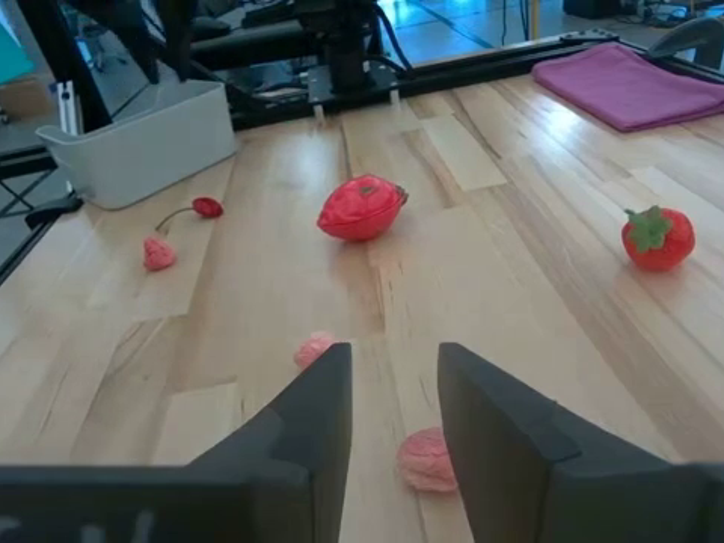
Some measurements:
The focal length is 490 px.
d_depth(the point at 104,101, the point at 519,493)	0.61 meters.
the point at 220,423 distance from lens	0.27 meters.
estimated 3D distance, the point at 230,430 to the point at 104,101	0.59 meters.
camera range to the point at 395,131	0.59 meters.
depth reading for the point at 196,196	0.53 meters.
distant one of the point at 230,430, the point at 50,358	The point at 50,358.
